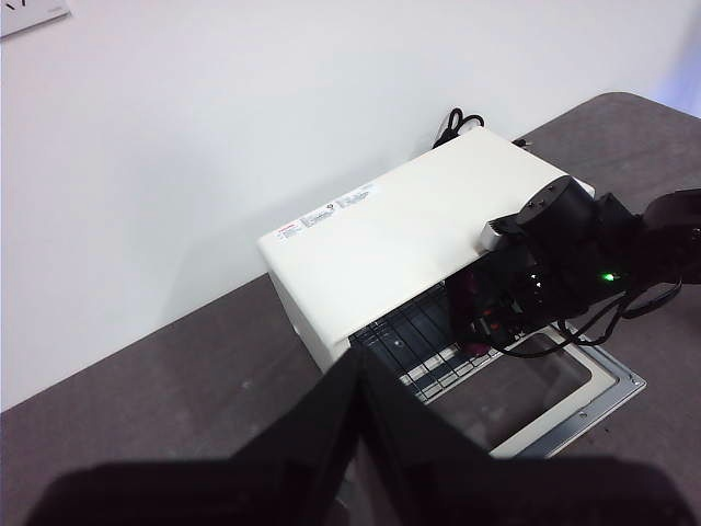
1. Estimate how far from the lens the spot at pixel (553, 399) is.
62.1 centimetres
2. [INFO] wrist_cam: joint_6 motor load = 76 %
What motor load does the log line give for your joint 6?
76 %
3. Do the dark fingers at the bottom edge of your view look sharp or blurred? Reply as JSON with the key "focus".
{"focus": "blurred"}
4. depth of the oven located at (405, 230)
57.5 centimetres
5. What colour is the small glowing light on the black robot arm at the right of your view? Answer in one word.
Green
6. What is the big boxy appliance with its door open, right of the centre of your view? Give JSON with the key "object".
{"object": "countertop oven"}
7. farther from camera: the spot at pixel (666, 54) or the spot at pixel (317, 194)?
The spot at pixel (666, 54)
